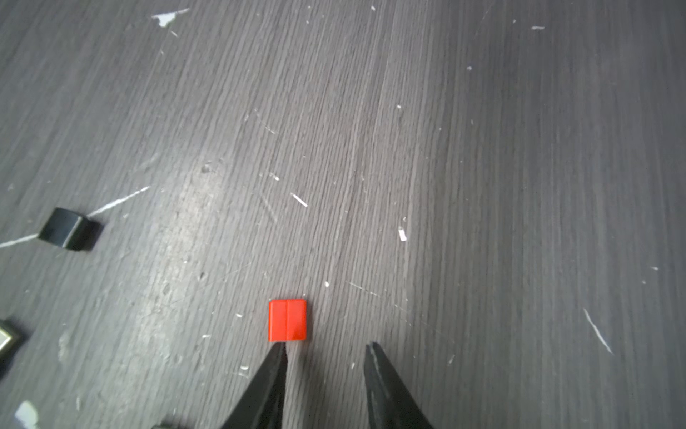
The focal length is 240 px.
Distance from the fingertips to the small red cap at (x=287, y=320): 0.026 metres.
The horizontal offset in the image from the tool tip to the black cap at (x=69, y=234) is 0.117 metres left.
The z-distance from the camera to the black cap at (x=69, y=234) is 0.106 metres.
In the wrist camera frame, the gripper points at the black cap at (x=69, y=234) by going up.
